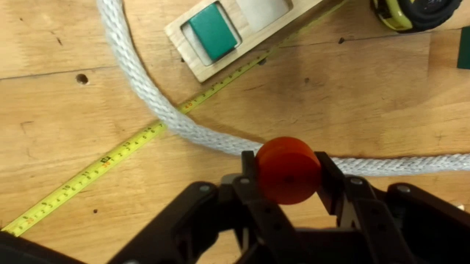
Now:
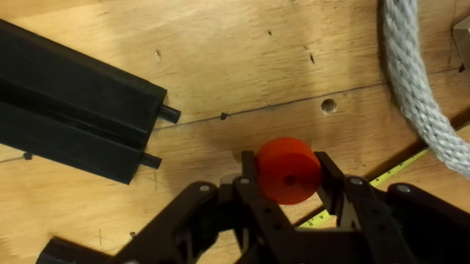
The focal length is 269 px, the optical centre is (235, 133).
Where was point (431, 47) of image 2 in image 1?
[154, 41]
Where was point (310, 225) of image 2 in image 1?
[87, 178]
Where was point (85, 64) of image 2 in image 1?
out of view
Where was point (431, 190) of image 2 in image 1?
[187, 156]
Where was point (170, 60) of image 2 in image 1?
out of view
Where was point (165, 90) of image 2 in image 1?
out of view
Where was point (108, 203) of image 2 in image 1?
out of view
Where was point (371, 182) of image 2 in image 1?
[131, 145]
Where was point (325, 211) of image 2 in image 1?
[99, 167]
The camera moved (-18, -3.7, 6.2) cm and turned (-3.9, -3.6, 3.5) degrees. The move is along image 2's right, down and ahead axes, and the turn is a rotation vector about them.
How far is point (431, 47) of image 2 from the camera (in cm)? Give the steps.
In image 1: (154, 41)
Lens distortion: small
Corrected for the turn = (154, 41) rotated by (3.9, 3.6, -3.5) degrees = (164, 27)
Disparity in x = 164 − 431 = -267 px
Pixels from centre = 164 − 235 = -71 px
Depth = (focal length × move right − pixels from centre × move ahead) ÷ disparity = (269 × (-18) − (-71) × 6.2) ÷ (-267) = (-4842 − (-440.2)) ÷ (-267) = -4401.8 ÷ (-267) = 16.5 cm
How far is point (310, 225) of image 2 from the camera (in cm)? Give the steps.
In image 1: (87, 178)
Lens distortion: small
Corrected for the turn = (87, 178) rotated by (3.9, 3.6, -3.5) degrees = (112, 166)
Disparity in x = 112 − 310 = -198 px
Pixels from centre = 112 − 235 = -123 px
Depth = (focal length × move right − pixels from centre × move ahead) ÷ disparity = (269 × (-18) − (-123) × 6.2) ÷ (-198) = (-4842 − (-762.6)) ÷ (-198) = -4079.4 ÷ (-198) = 20.6 cm
